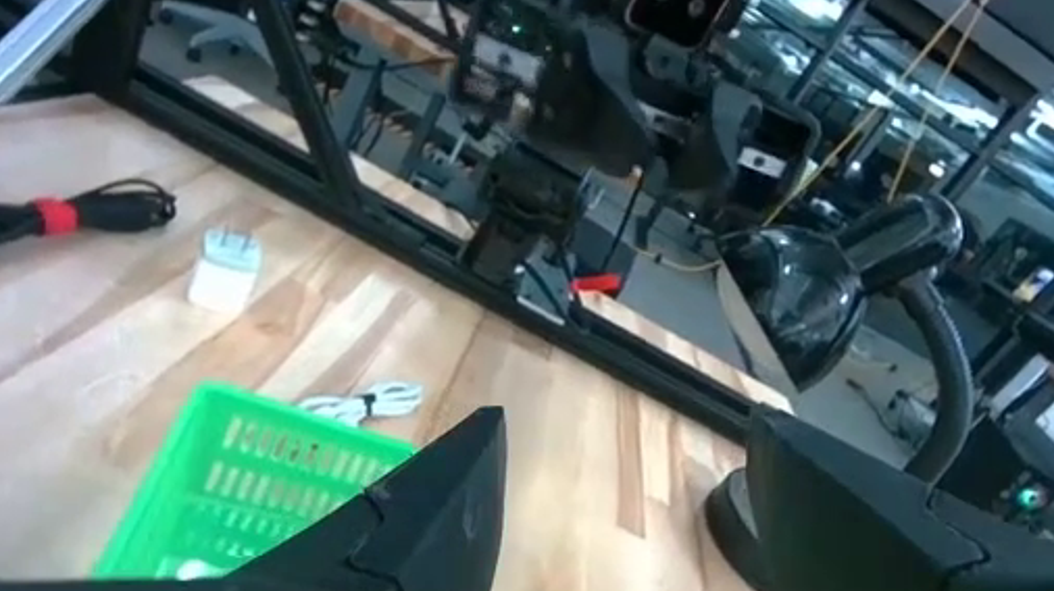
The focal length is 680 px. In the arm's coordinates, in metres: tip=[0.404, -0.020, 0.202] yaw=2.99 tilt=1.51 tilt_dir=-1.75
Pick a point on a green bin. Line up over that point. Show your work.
Green bin: pixel (261, 465)
Where the gripper would land: below the picture
Offset right in the picture ≈ -0.079 m
Offset up in the picture ≈ 0.163 m
Picture right, in the arm's axes = (cos(yaw), sin(yaw)) = (cos(2.99), sin(2.99)) = (-0.989, 0.151)
Picture up, in the arm's axes = (-sin(yaw), cos(yaw)) = (-0.151, -0.989)
Move = offset right * picture right + offset up * picture up = -0.079 * (-0.989, 0.151) + 0.163 * (-0.151, -0.989) = (0.054, -0.173) m
Goal = tip + move = (0.404, -0.020) + (0.054, -0.173) = (0.458, -0.193) m
Distance to move = sqrt(0.054^2 + (-0.173)^2) = 0.181 m
Lined up before the move (within 0.02 m)? 0.181 >= 0.02, so no
